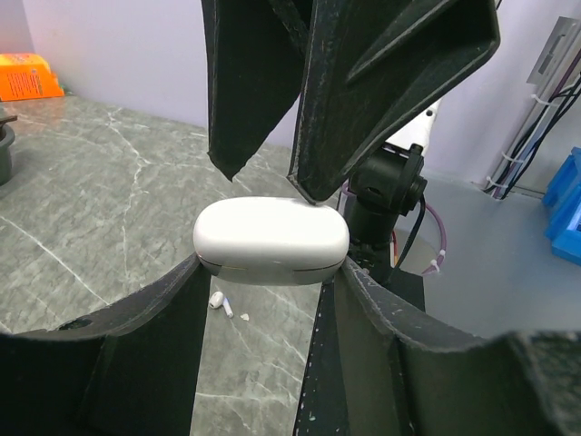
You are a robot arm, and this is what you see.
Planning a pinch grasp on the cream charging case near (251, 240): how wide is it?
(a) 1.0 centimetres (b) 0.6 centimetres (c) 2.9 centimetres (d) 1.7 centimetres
(c) 2.9 centimetres
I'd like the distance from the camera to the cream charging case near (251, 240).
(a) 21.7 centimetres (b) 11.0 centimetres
(b) 11.0 centimetres
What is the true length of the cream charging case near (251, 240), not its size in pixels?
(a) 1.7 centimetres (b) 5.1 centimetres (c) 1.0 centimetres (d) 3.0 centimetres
(b) 5.1 centimetres
